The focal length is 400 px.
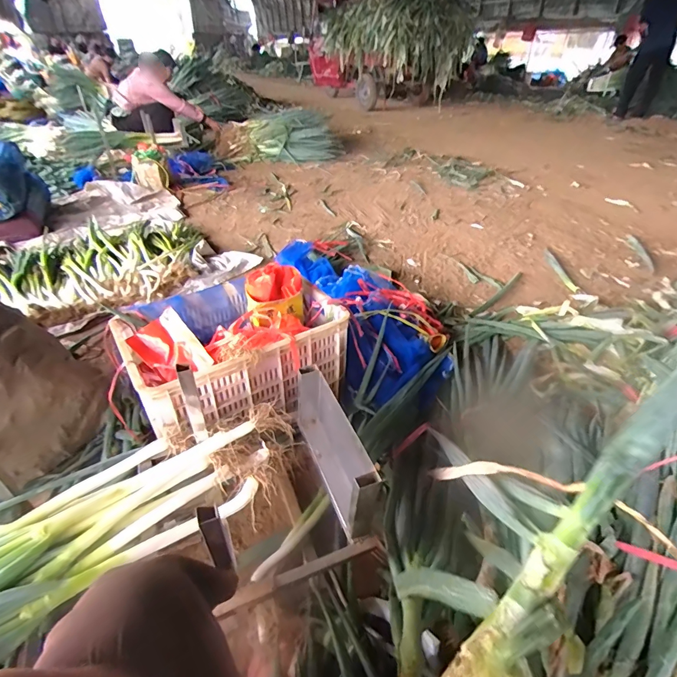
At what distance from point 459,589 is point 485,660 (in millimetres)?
138

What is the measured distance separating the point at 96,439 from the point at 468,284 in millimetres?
1562

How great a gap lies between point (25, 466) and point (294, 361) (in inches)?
28.02

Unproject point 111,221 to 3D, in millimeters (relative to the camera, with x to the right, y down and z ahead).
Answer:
(-1215, -627, 2136)

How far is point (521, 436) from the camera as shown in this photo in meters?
1.03

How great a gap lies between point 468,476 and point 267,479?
14.25 inches

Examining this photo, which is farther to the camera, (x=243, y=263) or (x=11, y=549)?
(x=243, y=263)

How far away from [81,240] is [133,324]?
51.09 inches

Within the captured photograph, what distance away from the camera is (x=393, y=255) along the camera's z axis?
6.916 ft

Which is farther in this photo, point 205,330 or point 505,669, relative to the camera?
point 205,330

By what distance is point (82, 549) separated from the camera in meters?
0.65

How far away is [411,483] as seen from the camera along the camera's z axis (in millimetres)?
888

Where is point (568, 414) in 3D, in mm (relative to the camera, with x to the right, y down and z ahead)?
(610, 201, 1059)

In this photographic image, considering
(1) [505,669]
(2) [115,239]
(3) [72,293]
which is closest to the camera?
(1) [505,669]

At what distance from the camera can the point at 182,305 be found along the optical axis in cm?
112.2

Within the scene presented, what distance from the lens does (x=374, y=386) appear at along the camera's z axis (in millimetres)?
1169

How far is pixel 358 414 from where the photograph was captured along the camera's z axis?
1155mm

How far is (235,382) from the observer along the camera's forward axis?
3.047 ft

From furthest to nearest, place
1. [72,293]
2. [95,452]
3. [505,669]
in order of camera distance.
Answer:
[72,293] > [95,452] > [505,669]

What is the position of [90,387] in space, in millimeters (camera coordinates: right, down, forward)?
(-651, 129, 1046)

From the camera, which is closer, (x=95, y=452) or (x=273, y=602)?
(x=273, y=602)

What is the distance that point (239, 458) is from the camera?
792mm

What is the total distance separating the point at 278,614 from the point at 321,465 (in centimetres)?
28.5
